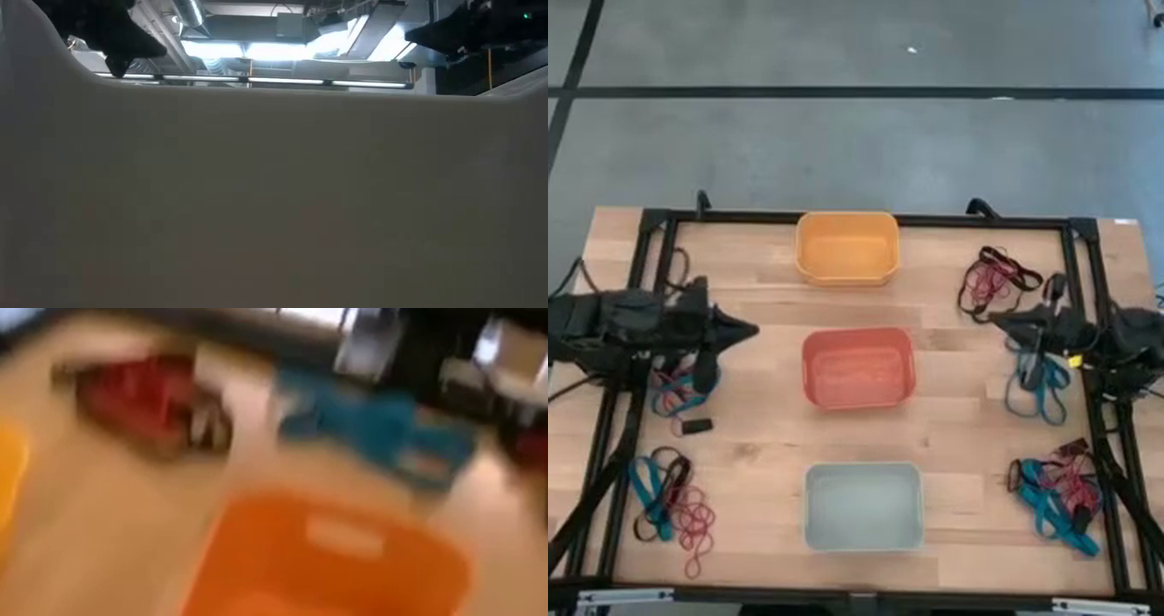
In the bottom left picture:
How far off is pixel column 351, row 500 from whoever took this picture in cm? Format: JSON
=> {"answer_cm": 55.1}
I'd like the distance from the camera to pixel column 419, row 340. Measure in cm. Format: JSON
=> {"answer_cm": 70.3}
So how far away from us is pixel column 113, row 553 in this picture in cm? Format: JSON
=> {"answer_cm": 43.9}
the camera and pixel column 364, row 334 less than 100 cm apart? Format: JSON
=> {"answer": true}
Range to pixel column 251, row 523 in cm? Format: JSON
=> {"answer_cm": 39.5}
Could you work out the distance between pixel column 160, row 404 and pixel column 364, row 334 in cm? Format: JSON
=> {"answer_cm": 31.4}
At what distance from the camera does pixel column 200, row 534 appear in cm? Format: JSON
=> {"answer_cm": 47.6}
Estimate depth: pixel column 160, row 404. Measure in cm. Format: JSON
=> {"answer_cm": 57.5}
